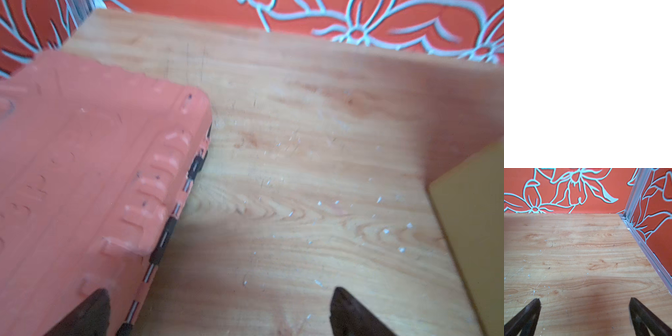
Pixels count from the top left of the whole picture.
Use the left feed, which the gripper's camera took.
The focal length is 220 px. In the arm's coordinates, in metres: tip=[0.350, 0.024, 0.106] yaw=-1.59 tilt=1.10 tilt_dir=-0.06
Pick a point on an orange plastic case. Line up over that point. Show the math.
Orange plastic case: at (36, 188)
Where the gripper would land: (212, 319)
Error right in the picture ≈ -0.123 m
Error up in the picture ≈ 0.067 m
Picture right, in the arm's axes = (cos(yaw), sin(yaw)) = (cos(-1.59), sin(-1.59)) = (-0.019, -1.000)
Picture up, in the arm's axes = (-sin(yaw), cos(yaw)) = (1.000, -0.019)
Move = error right · picture right + error up · picture up = -0.123 · (-0.019, -1.000) + 0.067 · (1.000, -0.019) = (0.069, 0.122) m
New position = tip + move = (0.350, 0.024) + (0.069, 0.122) = (0.419, 0.146) m
Length of the move = √(0.069² + 0.122²) = 0.140 m
Lined up before moving (within 0.02 m)? 0.140 ≥ 0.02, so no
